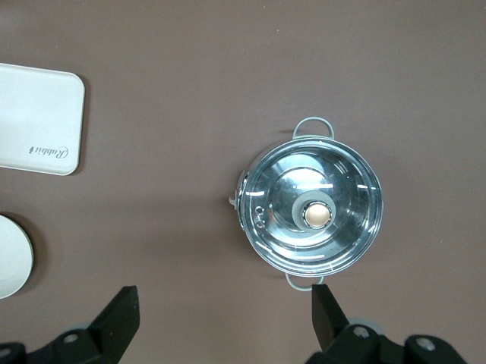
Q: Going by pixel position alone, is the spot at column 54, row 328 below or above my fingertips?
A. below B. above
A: A
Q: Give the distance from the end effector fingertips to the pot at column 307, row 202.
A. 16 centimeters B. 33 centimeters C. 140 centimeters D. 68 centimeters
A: B
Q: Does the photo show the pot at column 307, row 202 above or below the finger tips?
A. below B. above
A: B
